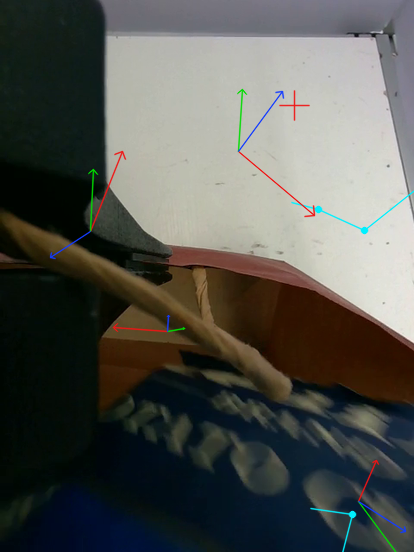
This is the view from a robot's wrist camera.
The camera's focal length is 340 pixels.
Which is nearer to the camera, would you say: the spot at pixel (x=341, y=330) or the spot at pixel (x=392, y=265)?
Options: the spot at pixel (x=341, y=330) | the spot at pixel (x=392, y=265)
the spot at pixel (x=341, y=330)

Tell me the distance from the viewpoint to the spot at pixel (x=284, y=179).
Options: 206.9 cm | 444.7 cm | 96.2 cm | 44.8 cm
44.8 cm

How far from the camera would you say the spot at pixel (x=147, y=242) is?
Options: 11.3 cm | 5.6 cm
11.3 cm

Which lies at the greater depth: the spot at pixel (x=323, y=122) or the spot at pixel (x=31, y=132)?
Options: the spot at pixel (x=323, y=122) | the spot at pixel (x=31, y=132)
the spot at pixel (x=323, y=122)

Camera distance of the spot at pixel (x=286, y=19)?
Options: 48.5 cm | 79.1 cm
48.5 cm

